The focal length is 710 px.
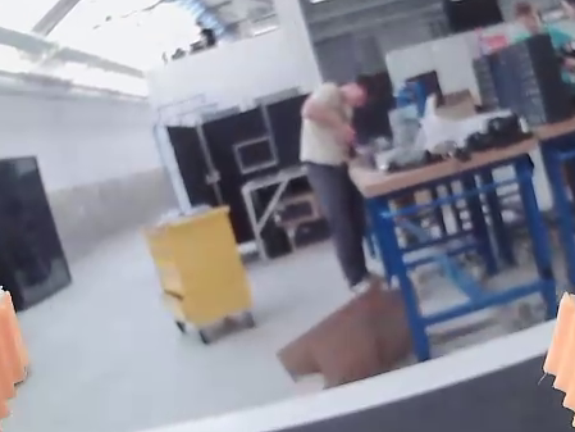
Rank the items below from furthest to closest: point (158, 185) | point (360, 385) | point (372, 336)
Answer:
point (158, 185), point (372, 336), point (360, 385)

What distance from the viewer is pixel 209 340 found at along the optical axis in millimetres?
4904

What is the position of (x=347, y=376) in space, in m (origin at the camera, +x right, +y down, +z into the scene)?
(0.262, 0.699, 3.015)

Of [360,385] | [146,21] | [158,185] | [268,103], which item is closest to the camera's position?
[360,385]

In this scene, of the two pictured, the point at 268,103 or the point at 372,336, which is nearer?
the point at 372,336

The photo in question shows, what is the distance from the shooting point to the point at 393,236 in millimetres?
3114

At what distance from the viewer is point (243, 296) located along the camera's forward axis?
479.5 centimetres

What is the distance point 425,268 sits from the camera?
4.74 m

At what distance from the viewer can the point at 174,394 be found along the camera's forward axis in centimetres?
387.6

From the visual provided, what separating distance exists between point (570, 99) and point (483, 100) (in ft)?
2.50

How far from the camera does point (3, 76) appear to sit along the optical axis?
8.03 metres

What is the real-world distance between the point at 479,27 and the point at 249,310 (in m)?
3.12

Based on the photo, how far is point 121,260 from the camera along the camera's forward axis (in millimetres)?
9096

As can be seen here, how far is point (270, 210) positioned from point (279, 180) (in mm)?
318

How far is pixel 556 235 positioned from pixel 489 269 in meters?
0.49

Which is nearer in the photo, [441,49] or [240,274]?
[240,274]

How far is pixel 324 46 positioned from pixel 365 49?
41.6cm

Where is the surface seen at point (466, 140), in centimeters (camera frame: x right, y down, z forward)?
(77.2, -32.3, 296.0)

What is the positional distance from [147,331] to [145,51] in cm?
471.1

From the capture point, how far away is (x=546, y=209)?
4537mm

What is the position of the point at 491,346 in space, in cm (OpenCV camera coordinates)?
(34.1, 22.1, 112.8)

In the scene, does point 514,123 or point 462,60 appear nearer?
point 514,123

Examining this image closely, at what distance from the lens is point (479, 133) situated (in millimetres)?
2962
